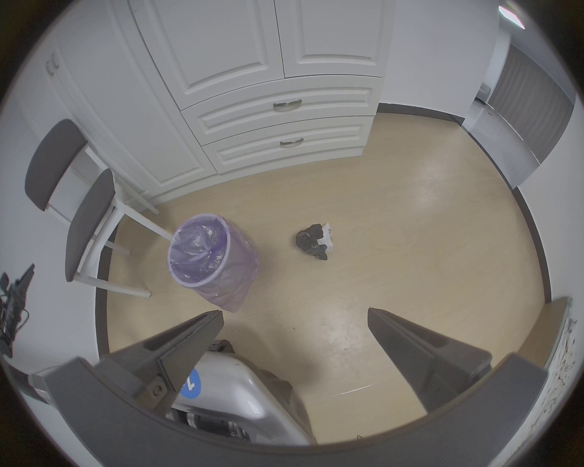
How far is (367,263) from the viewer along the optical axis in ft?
1.913

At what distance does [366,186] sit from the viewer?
0.726 m

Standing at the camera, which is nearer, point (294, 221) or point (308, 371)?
point (308, 371)

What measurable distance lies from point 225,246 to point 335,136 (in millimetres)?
683

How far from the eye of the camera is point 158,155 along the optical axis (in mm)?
538

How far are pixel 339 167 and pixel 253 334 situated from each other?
0.876 meters

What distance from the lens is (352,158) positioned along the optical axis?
0.808 m

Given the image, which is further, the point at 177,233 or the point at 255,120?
the point at 255,120

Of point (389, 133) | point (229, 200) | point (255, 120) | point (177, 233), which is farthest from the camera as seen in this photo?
point (389, 133)

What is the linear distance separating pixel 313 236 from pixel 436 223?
659 mm

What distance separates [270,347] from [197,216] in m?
0.520

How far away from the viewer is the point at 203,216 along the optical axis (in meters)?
0.451

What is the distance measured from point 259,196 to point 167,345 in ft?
2.484

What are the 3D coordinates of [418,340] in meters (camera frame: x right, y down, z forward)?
(0.052, 0.044, 0.046)

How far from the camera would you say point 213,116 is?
1.566 feet

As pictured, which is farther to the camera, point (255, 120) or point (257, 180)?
point (257, 180)

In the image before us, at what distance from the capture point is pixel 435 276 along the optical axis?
1.714ft

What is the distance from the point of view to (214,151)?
0.622 meters

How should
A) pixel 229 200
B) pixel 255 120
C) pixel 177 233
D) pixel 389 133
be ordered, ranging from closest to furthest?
pixel 177 233 < pixel 255 120 < pixel 229 200 < pixel 389 133

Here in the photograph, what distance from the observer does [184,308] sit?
0.569 m

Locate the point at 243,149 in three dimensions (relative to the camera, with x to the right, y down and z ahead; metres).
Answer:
(-0.223, -0.386, 0.652)

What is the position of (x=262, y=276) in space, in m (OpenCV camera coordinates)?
(-0.116, 0.166, 0.603)

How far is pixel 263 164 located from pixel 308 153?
239 millimetres
